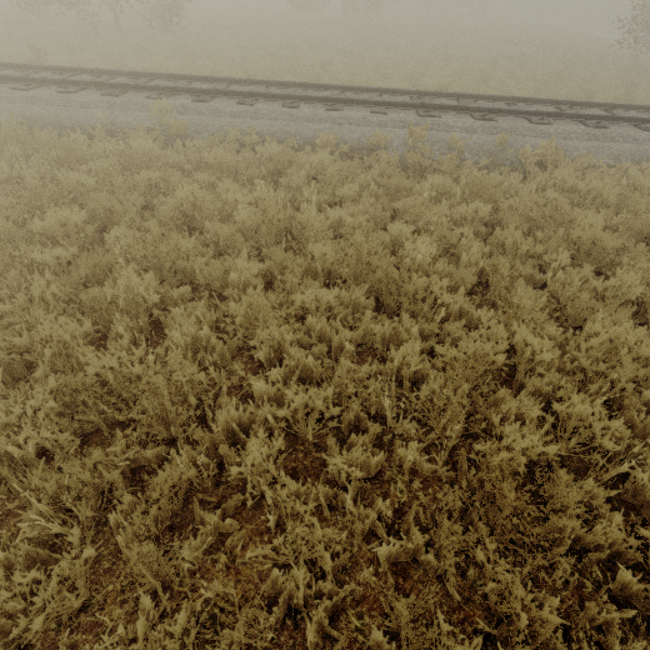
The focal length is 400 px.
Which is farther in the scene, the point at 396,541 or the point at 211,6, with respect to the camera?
the point at 211,6

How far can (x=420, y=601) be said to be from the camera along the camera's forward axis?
2.50 metres

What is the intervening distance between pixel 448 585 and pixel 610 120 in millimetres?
11546

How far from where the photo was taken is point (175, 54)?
54.3ft

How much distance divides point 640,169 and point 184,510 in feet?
31.1

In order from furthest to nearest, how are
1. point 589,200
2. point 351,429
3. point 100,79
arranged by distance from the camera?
point 100,79, point 589,200, point 351,429

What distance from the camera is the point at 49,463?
3396 millimetres

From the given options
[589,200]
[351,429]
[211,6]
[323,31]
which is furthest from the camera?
[211,6]

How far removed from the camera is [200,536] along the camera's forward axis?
281cm

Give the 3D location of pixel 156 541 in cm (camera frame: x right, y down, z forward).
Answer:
(-116, 150, 297)

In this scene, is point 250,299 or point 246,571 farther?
point 250,299

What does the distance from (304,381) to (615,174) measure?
770cm

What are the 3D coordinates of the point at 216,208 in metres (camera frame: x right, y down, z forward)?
(-1.71, -1.89, 6.36)

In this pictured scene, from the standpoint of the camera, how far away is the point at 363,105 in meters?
9.57

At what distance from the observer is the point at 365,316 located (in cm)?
425

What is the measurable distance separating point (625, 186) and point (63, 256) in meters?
9.14

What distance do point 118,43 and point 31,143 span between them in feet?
42.3

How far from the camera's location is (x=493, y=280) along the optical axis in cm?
513

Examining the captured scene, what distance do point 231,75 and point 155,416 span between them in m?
14.1

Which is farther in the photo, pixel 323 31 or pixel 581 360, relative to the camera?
pixel 323 31

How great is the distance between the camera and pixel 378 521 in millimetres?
2873

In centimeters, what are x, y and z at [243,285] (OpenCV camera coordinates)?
(-97, -49, 483)

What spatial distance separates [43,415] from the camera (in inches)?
124
